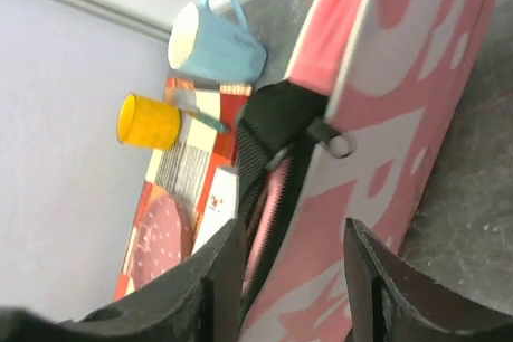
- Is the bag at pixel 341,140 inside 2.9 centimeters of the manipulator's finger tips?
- Nope.
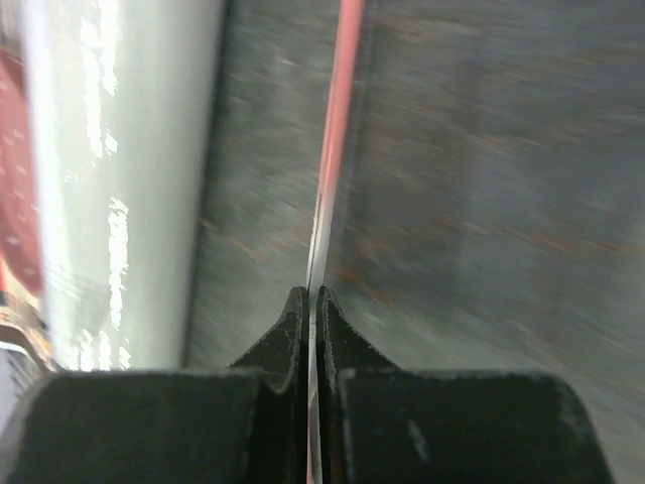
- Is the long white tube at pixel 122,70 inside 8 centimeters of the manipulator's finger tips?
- Nope.
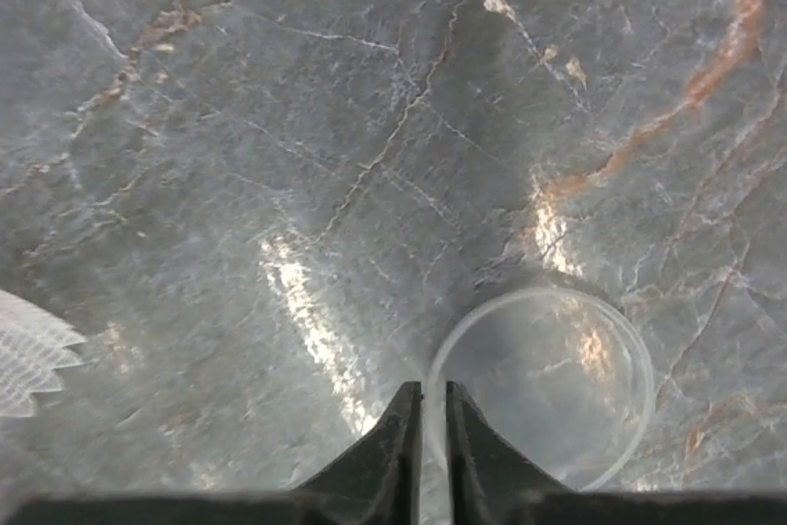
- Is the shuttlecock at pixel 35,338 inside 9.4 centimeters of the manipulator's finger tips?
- Nope.
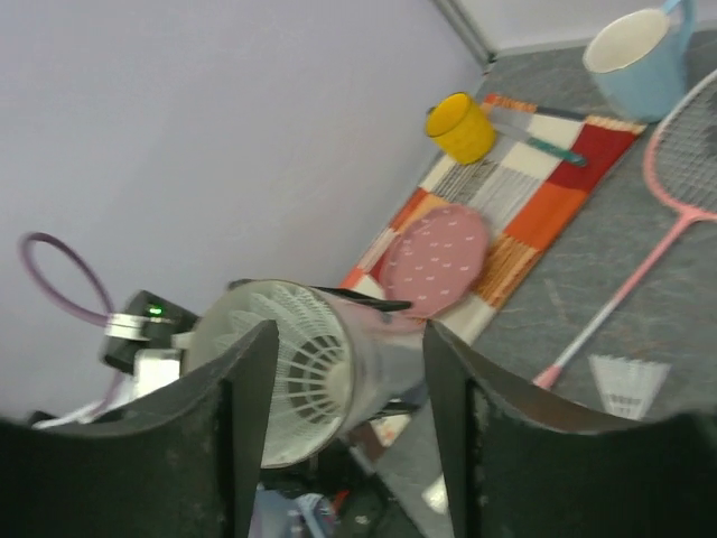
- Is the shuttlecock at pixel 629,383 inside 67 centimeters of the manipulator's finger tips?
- Yep.
